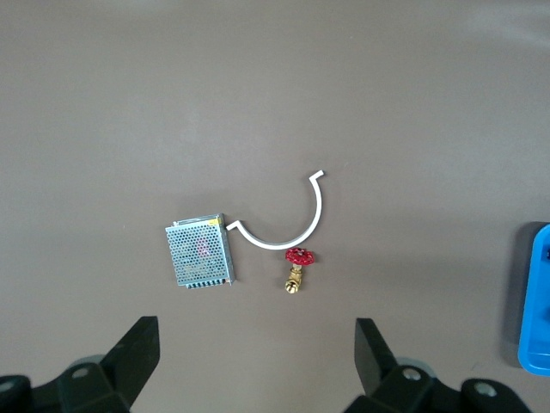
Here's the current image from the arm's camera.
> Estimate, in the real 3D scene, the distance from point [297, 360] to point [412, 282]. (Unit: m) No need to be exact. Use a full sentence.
Measured point to point, point [297, 360] and point [412, 282] are 0.26 meters apart.
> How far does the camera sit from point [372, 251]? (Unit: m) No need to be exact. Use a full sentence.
Measured from the camera, point [372, 251] is 0.60 meters away.
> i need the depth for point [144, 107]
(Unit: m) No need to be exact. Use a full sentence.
Point [144, 107] appears at a camera distance of 0.62 meters.
